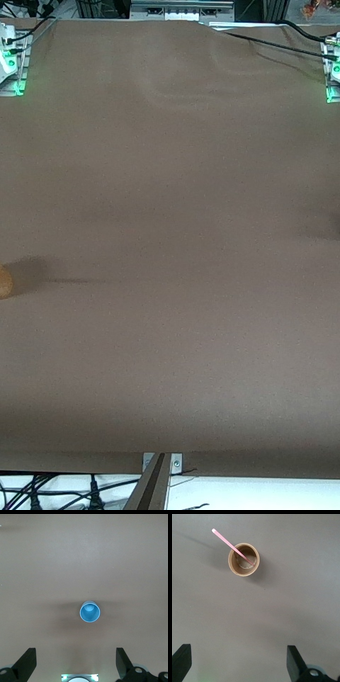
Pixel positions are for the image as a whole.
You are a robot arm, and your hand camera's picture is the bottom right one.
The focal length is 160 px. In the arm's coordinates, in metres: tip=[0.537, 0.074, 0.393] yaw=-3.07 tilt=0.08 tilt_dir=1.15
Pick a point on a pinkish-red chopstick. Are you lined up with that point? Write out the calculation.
Pinkish-red chopstick: pixel (232, 547)
Going straight down, the gripper lands at: (251, 585)
Offset right in the picture ≈ -0.044 m
Offset up in the picture ≈ 0.118 m
Picture right, in the arm's axes = (cos(yaw), sin(yaw)) = (cos(-3.07), sin(-3.07)) = (-0.997, -0.072)
Picture up, in the arm's axes = (-sin(yaw), cos(yaw)) = (0.072, -0.997)
Move = offset right × picture right + offset up × picture up = -0.044 × (-0.997, -0.072) + 0.118 × (0.072, -0.997) = (0.052, -0.114) m
Goal = tip + move = (0.537, 0.074) + (0.052, -0.114) = (0.589, -0.040) m
Distance to move = √(0.052² + (-0.114)²) = 0.125 m
Lined up (within 0.02 m)? 0.125 ≥ 0.02, so no
